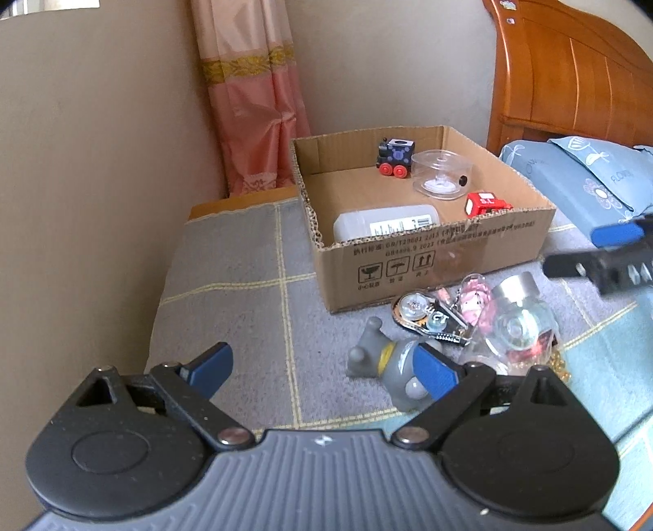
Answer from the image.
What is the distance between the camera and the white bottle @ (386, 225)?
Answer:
9.0 in
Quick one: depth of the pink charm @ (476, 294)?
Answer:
9.1 in
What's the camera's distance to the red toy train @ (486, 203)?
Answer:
11.5 in
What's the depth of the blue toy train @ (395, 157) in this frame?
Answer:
14.9 in
